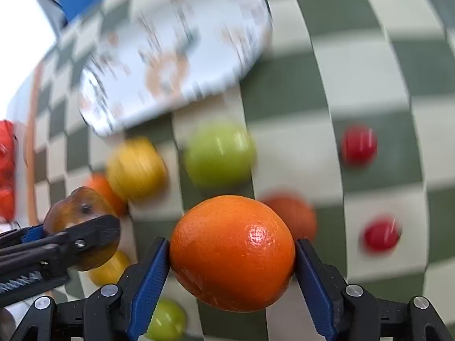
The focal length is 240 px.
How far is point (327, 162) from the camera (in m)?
0.200
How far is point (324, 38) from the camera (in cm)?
19.7
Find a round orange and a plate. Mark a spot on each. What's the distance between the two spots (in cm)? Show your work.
Round orange: at (231, 256), depth ≈ 9.6 cm
Plate: at (180, 53), depth ≈ 25.0 cm
Gap across the image ≈ 18.6 cm
Depth gap = 25.0 − 9.6 = 15.4 cm
Straight-line distance = √(gap across the image² + depth gap²) = √(18.6² + 15.4²) = 24.1 cm
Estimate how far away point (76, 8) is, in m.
0.639
